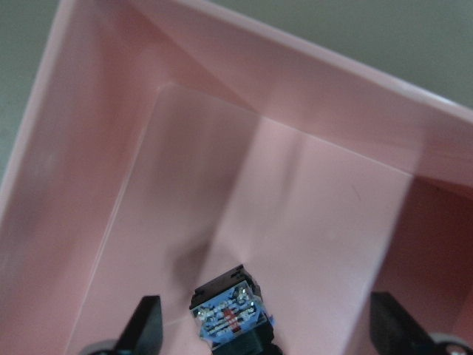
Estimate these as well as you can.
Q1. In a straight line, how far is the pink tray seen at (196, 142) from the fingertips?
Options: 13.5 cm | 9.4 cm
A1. 9.4 cm

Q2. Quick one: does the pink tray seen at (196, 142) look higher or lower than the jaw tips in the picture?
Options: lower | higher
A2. higher

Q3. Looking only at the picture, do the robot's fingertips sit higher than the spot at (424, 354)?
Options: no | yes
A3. yes

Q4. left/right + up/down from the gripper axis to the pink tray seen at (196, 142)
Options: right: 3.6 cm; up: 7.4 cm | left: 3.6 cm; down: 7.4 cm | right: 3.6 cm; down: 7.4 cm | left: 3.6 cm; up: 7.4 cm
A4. left: 3.6 cm; up: 7.4 cm

